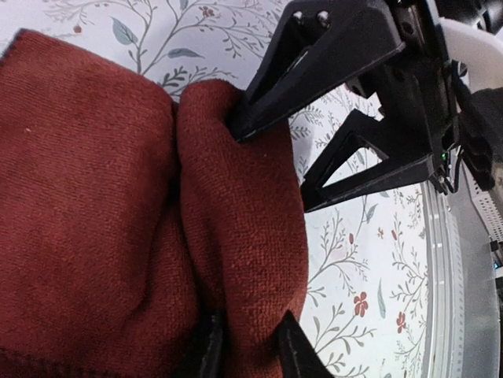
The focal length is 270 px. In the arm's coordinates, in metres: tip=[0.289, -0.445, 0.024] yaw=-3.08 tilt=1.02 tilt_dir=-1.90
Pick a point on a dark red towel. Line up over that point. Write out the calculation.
Dark red towel: at (138, 216)
Spot straight below the gripper: (250, 320)
Error right in the image ≈ -0.045 m
Error up in the image ≈ 0.038 m
Image right, in the arm's axes = (cos(yaw), sin(yaw)) = (cos(-3.08), sin(-3.08)) = (-0.998, -0.062)
Image up, in the arm's axes = (-sin(yaw), cos(yaw)) = (0.062, -0.998)
Move = error right × image right + error up × image up = -0.045 × (-0.998, -0.062) + 0.038 × (0.062, -0.998) = (0.047, -0.035) m
Target = tip + move = (0.289, -0.445) + (0.047, -0.035) = (0.336, -0.480) m
Length of the move = √(0.047² + (-0.035)²) = 0.059 m
Lined up before moving (within 0.02 m)? 0.059 ≥ 0.02, so no
